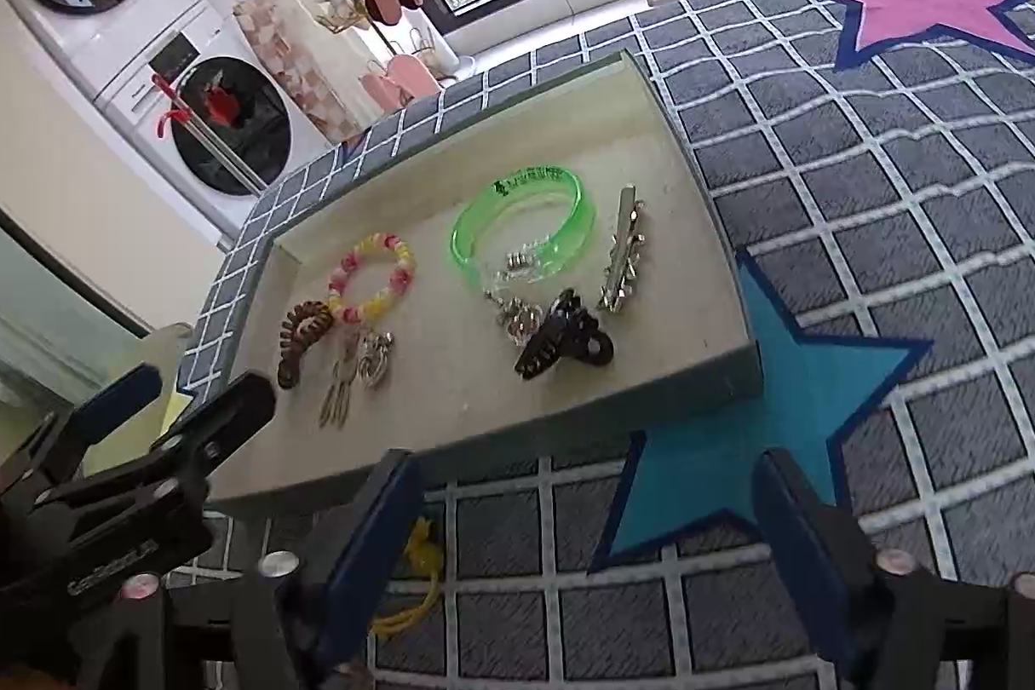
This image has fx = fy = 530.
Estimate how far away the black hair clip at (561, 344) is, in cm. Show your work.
Physical span: about 3.7 cm
Endpoints: (522, 376), (596, 318)
Span in pixels = sqrt((596 - 522)^2 + (376 - 318)^2) = 94 px
Depth = focal length * physical span / span in pixels = 530 * 3.7 / 94 = 20.9 cm
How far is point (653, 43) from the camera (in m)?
0.337
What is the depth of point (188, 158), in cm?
115.4
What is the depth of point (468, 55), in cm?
191.8
